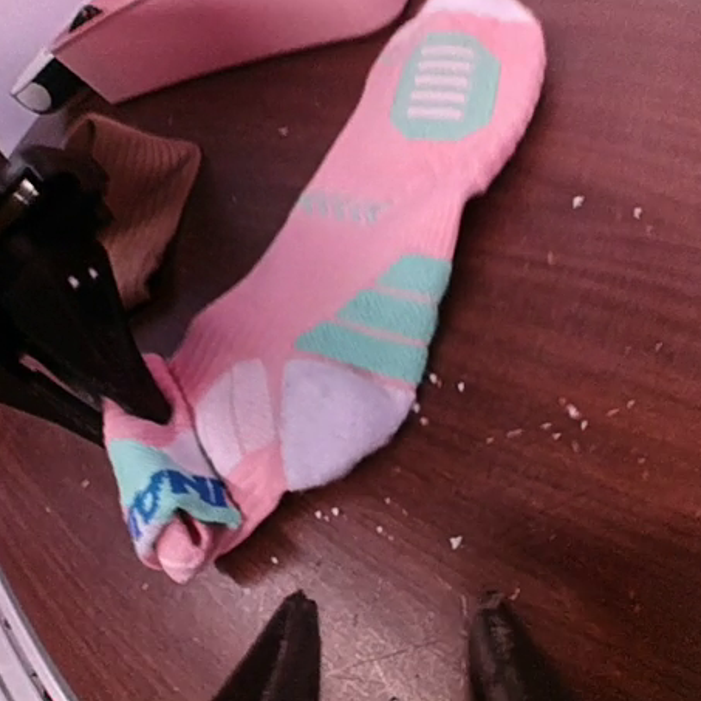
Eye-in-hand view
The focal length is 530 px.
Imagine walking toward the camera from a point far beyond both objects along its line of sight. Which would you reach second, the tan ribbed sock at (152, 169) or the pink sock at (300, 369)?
the pink sock
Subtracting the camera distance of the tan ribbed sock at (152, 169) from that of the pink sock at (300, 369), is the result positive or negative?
negative
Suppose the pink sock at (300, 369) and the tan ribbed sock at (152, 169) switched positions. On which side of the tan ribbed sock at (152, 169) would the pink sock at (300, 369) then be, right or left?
left
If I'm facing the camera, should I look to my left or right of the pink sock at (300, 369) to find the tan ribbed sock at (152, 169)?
right
